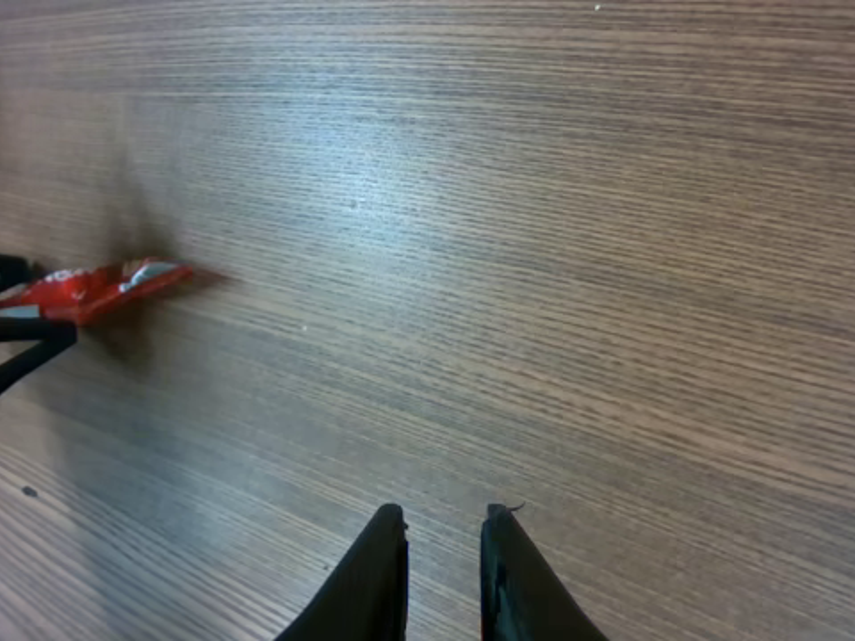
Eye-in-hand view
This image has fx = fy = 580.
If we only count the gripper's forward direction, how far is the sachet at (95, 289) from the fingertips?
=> 19.6 centimeters
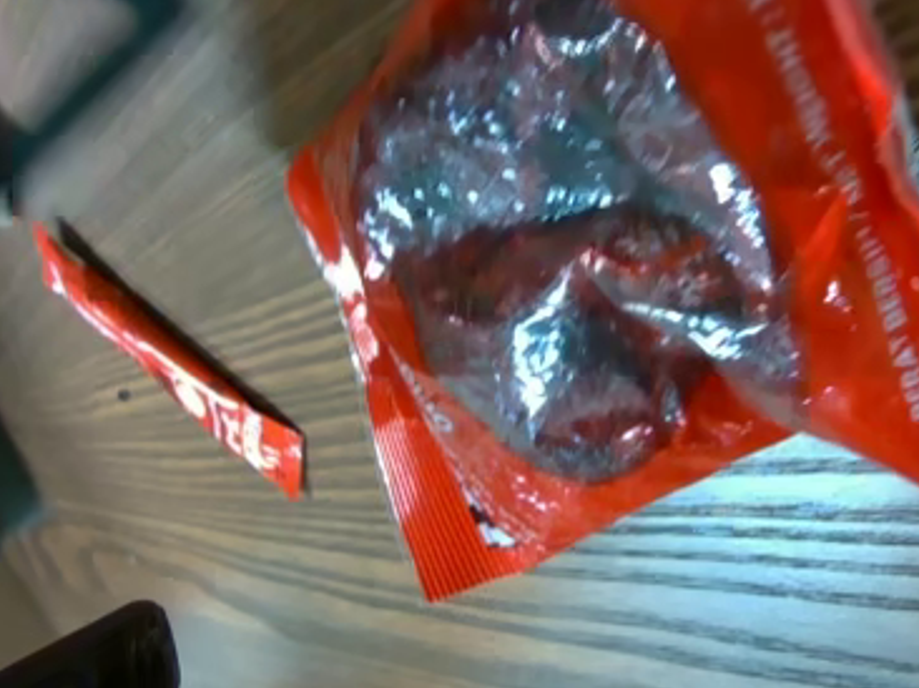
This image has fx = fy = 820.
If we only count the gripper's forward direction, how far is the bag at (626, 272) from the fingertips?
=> 3.3 centimeters
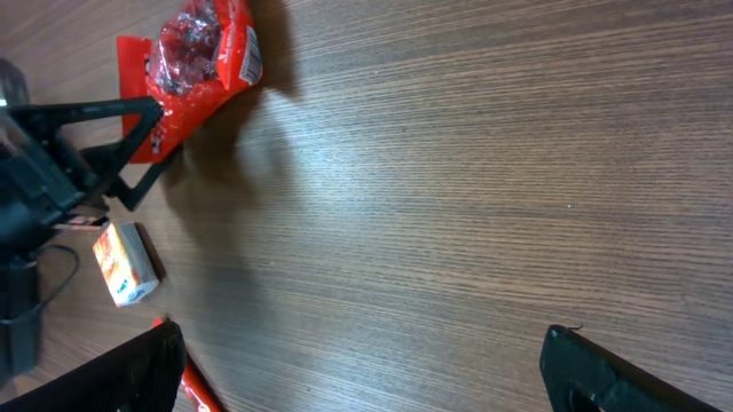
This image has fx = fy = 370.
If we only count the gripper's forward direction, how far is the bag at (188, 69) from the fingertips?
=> 22.1 centimeters
